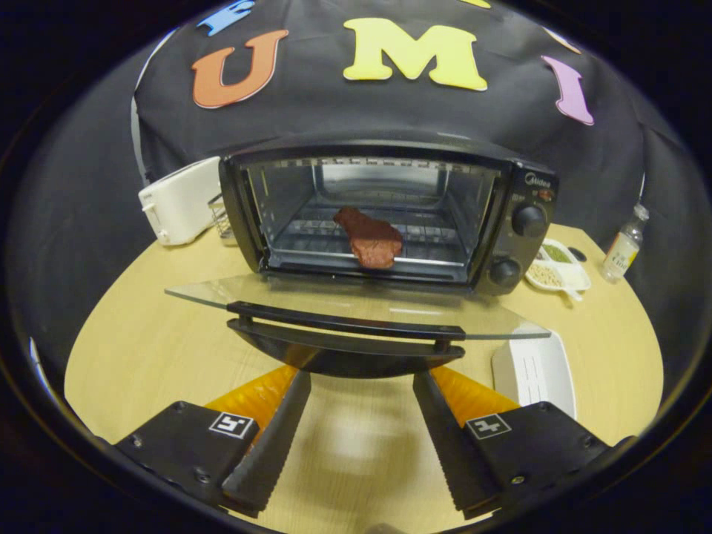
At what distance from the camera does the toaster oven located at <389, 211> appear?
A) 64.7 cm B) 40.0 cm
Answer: B
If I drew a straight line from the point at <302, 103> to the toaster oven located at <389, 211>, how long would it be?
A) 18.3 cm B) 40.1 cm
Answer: B
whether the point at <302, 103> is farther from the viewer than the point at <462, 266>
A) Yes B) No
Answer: A
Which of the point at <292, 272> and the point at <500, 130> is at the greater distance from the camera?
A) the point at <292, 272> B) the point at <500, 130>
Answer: B
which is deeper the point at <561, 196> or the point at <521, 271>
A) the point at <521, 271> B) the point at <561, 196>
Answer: B
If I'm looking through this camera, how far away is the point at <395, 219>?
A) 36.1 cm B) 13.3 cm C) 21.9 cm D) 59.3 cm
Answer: A
